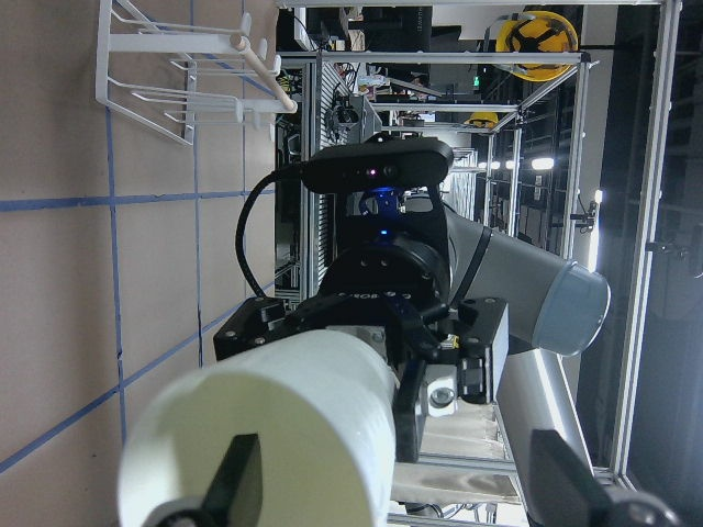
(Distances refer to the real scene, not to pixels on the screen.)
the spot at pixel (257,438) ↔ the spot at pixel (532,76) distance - 2.03 meters
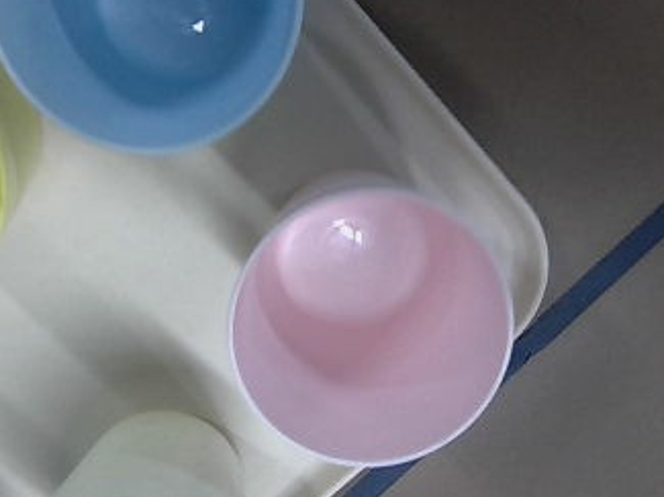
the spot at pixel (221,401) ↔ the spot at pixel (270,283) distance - 0.06 meters
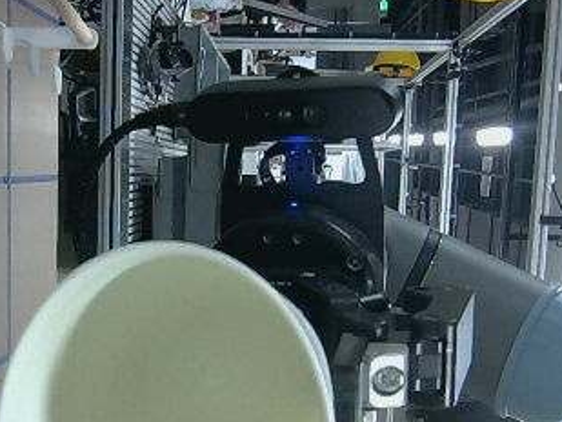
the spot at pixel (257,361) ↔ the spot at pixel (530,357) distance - 0.24 meters
